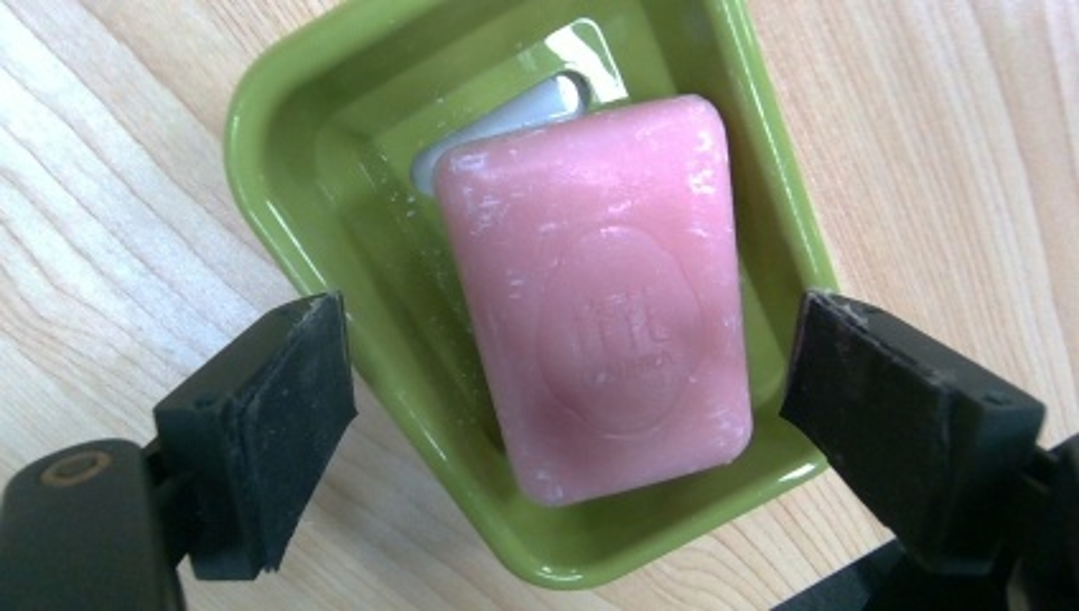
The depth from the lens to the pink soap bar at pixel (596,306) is 8.0 centimetres.
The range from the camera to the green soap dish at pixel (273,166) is 9.4 centimetres.
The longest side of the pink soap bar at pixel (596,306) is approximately 6.8 centimetres.
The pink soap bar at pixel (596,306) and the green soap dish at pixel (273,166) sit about 6.0 centimetres from each other.
